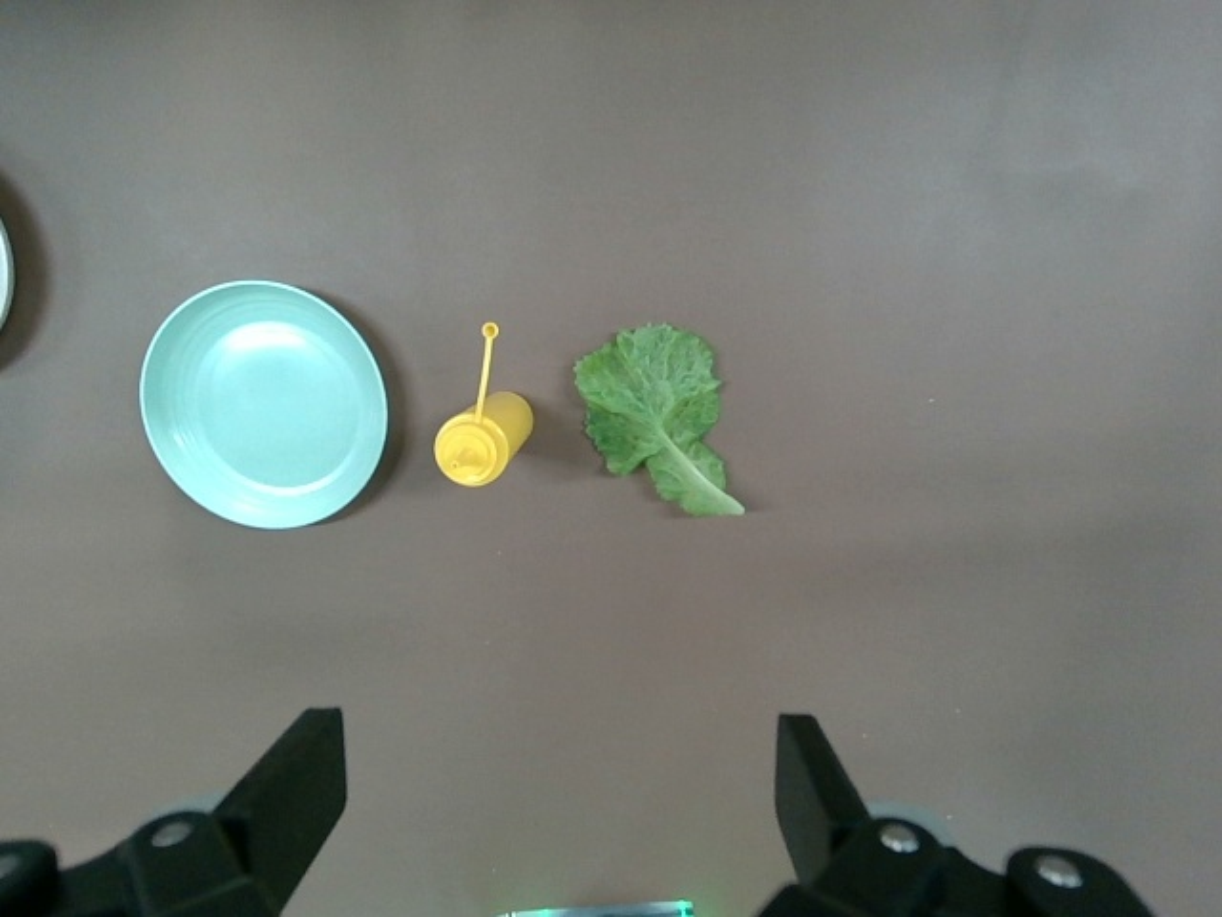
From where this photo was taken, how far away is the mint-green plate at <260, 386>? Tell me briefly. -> Looks like 603mm.
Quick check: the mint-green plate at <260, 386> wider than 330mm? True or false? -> False
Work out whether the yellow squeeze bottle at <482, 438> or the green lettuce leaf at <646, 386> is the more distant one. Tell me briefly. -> Probably the green lettuce leaf.
